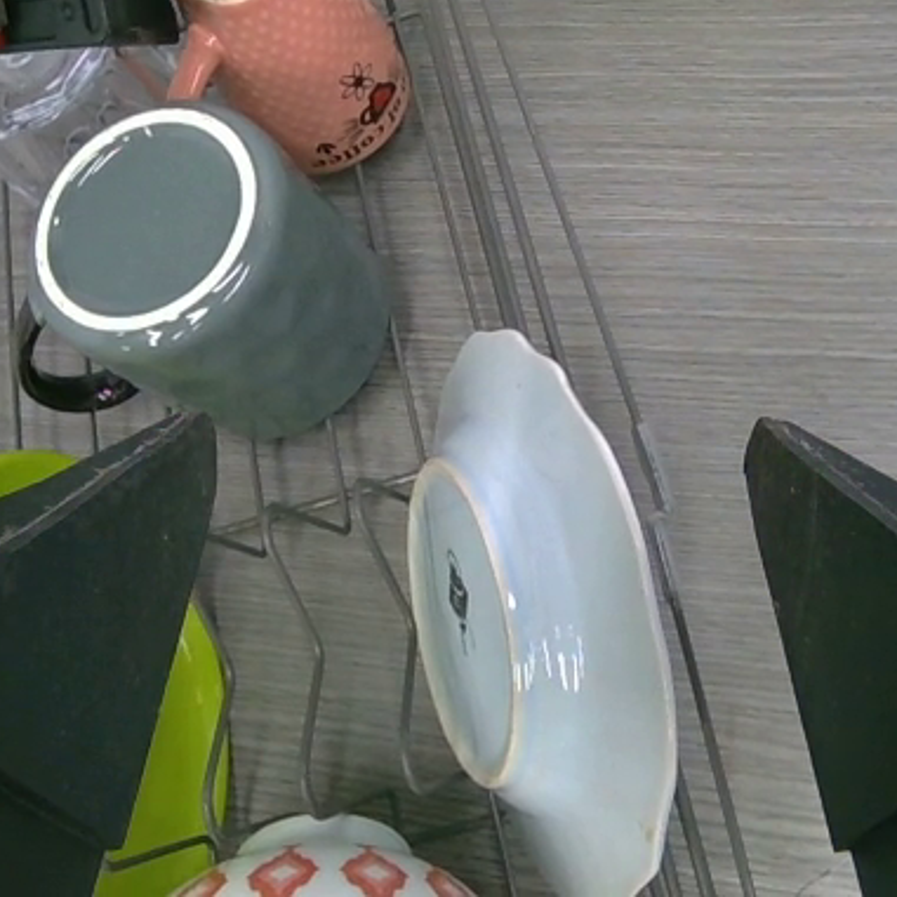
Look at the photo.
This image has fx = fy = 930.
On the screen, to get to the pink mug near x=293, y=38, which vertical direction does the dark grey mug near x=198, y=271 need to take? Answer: up
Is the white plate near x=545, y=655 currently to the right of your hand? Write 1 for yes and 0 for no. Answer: 1
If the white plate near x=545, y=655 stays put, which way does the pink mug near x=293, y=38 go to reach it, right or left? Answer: right
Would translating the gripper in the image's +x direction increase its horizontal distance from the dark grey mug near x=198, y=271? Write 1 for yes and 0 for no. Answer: 1
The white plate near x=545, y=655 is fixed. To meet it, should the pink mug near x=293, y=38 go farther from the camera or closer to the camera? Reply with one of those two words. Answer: closer
